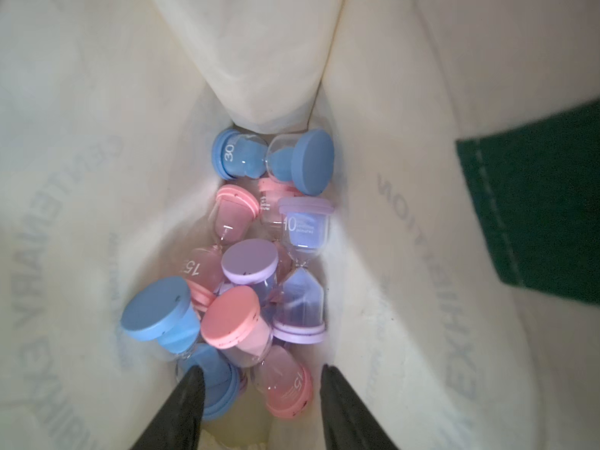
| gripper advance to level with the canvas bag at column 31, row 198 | 2.5 cm. |
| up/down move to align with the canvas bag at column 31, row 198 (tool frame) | 5.6 cm up. |
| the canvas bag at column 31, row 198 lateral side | Left. |
